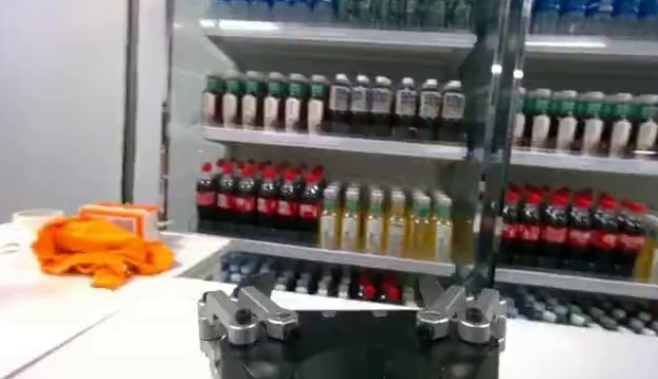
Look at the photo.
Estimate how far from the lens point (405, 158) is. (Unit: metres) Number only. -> 1.367
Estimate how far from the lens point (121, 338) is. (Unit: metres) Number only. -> 0.426
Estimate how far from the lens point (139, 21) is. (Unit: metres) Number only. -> 1.745
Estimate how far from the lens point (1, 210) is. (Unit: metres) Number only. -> 1.918
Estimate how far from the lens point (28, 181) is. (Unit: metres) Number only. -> 1.882
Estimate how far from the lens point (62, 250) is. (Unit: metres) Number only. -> 0.649
